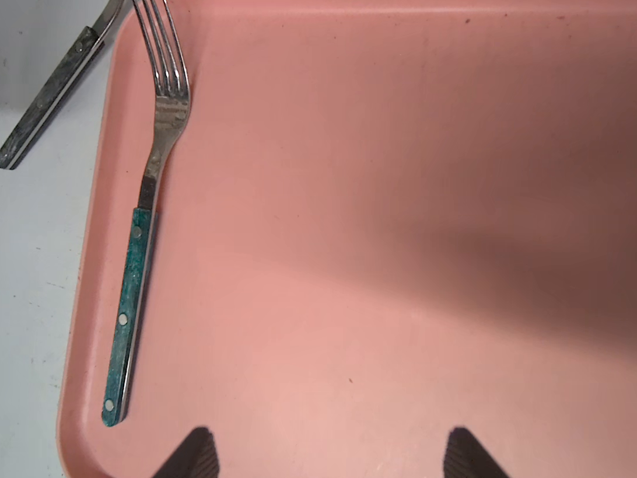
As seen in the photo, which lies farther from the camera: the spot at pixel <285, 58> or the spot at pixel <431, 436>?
the spot at pixel <285, 58>
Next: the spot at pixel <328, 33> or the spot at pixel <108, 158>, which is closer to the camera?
the spot at pixel <328, 33>
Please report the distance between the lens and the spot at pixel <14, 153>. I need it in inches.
about 10.5 inches
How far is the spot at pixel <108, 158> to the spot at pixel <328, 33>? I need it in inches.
about 5.7 inches
